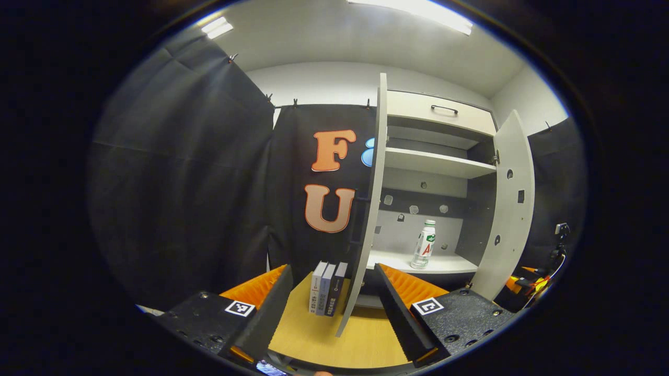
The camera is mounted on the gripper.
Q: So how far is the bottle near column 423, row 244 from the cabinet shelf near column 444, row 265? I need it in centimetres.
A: 19.8cm
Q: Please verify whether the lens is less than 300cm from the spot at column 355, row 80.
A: Yes
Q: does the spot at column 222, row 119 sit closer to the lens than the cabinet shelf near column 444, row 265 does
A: No
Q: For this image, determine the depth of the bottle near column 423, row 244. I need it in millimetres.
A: 481mm
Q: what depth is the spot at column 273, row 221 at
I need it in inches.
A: 39.2in
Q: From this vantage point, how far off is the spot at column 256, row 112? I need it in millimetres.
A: 846mm
